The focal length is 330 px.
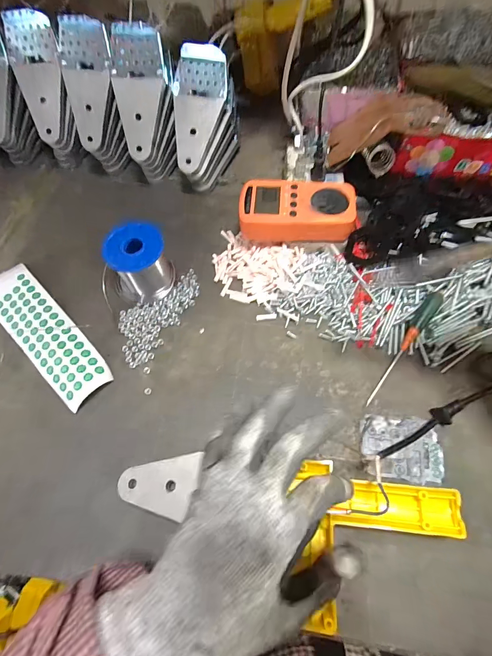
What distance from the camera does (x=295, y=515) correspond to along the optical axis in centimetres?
18.7

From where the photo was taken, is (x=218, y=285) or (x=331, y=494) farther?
(x=218, y=285)

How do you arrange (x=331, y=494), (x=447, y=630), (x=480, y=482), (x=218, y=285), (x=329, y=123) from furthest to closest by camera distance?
(x=329, y=123), (x=218, y=285), (x=480, y=482), (x=447, y=630), (x=331, y=494)

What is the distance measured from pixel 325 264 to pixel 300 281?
0.037 m

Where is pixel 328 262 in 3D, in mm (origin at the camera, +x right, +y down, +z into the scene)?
(99, -78, 396)

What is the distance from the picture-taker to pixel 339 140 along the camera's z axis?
16.94 inches

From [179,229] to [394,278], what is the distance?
0.914ft

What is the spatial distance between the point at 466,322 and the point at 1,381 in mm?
510

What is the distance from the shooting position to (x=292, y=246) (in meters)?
0.399

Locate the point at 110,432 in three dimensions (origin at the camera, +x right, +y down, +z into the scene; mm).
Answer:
(-139, 108, 341)

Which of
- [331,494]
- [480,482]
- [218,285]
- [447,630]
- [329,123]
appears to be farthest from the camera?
[329,123]

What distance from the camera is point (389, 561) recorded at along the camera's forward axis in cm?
27.7

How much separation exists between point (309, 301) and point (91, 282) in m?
0.264

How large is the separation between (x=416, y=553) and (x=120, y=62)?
606mm

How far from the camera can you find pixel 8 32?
0.420 metres

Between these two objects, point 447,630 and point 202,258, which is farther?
point 202,258

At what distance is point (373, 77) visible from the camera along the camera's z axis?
0.473 m

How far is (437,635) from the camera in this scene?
0.820 ft

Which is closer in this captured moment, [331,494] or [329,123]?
[331,494]

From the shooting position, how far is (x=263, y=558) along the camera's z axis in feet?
0.567

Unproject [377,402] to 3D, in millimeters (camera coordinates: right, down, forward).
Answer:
(134, 76, 337)

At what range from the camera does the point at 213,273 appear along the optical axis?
41.2cm

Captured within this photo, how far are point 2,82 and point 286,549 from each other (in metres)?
0.637
